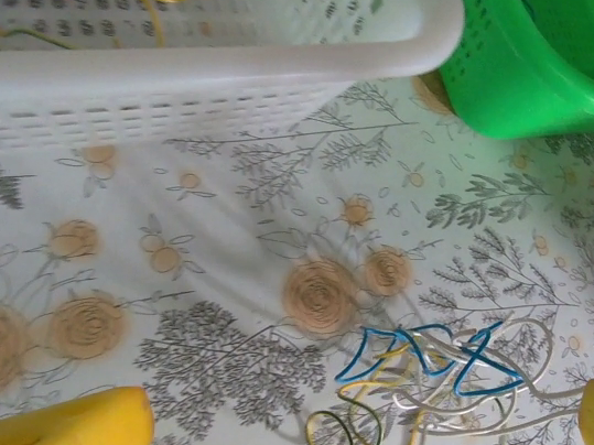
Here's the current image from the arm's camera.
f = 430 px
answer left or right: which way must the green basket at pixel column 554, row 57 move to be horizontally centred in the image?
Left
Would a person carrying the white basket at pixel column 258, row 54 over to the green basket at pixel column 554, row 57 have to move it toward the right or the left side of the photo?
Right
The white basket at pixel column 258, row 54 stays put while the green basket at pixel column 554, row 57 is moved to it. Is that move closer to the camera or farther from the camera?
Closer
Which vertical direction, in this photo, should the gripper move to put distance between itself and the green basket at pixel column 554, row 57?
Down
